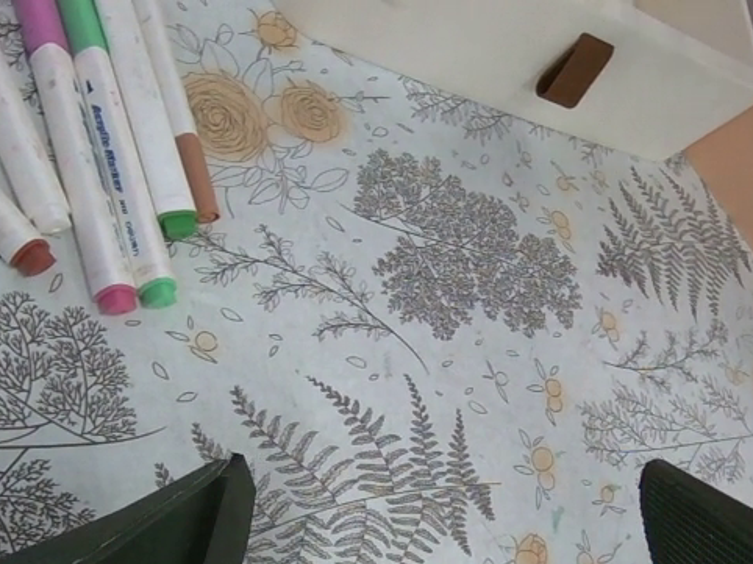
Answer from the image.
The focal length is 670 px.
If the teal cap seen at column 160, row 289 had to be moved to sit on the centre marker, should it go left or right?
right
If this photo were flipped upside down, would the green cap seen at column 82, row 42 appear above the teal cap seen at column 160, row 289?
no
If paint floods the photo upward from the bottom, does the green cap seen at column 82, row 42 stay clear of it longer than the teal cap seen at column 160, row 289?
yes
